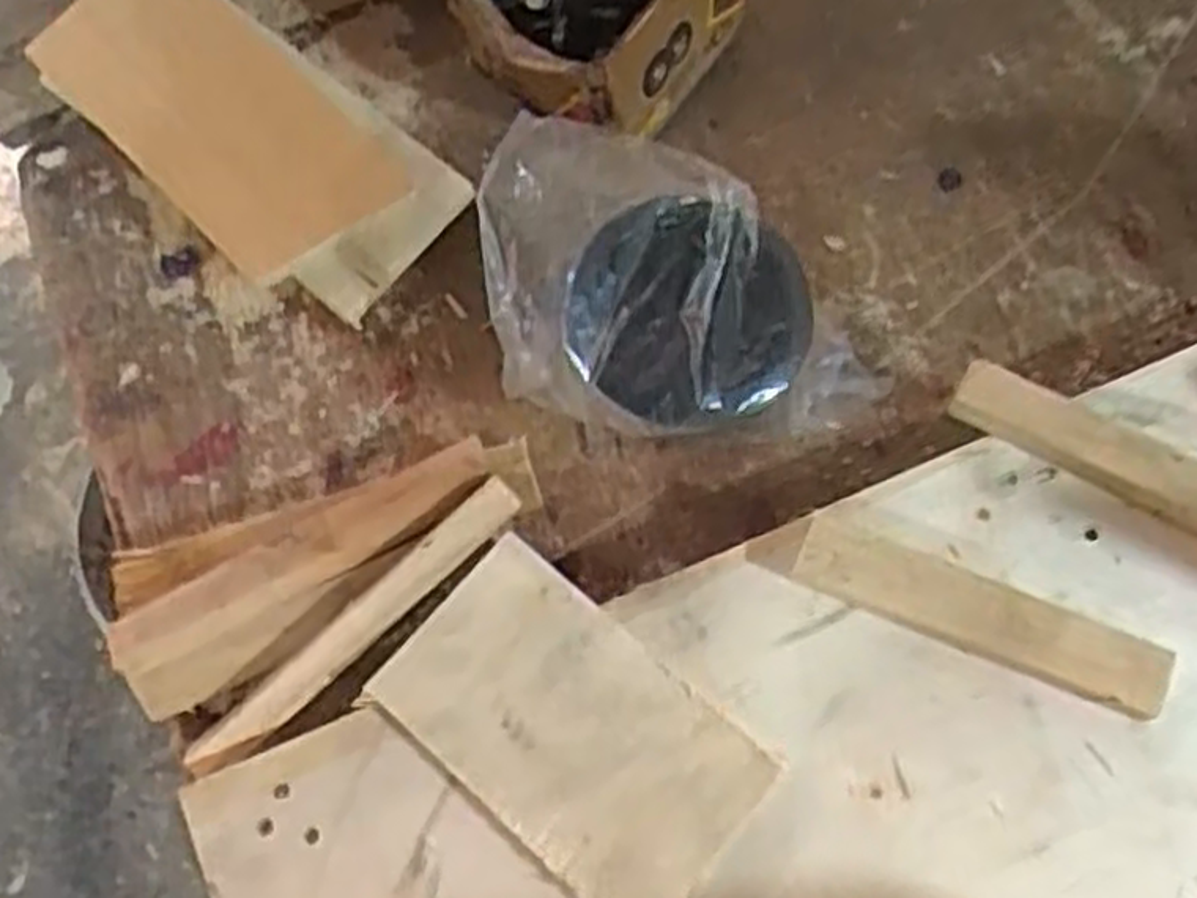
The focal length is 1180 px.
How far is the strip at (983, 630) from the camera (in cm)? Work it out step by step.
Opposite edges: (803, 543), (1169, 690)
Physical span ~ 16.4 cm
Apparent span = sqrt((1169 - 803)**2 + (690 - 543)**2) = 394 px
Distance = focal length * physical span / apparent span = 1180 * 16.4 / 394 = 49.1 cm
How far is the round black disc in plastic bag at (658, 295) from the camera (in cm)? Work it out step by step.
Opposite edges: (484, 285), (809, 285)
Physical span ~ 15.0 cm
Apparent span = 809 - 484 = 325 px
Distance = focal length * physical span / apparent span = 1180 * 15.0 / 325 = 54.5 cm
